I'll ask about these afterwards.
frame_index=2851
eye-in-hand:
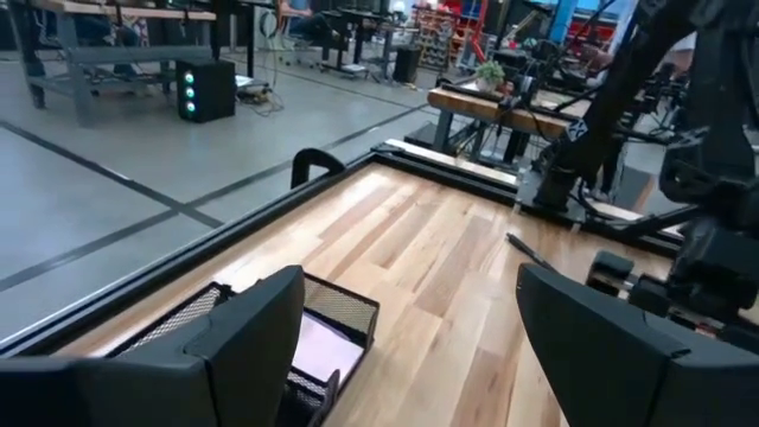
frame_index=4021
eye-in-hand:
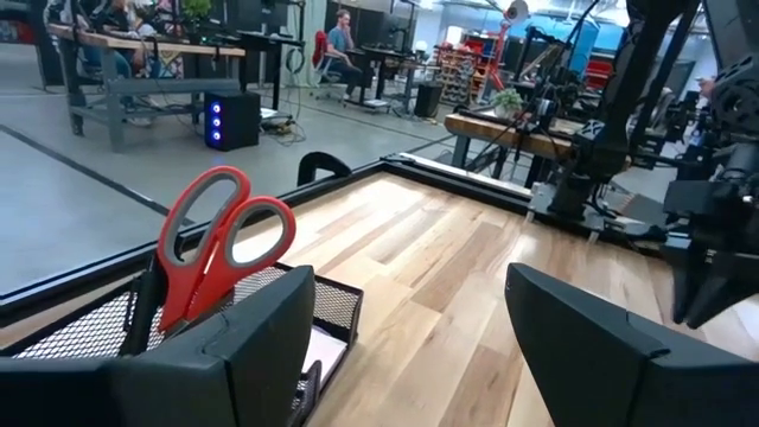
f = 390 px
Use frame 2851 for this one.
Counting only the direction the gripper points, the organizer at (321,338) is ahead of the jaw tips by 8.3 inches.
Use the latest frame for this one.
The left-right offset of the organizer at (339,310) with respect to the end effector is 1.9 inches left.
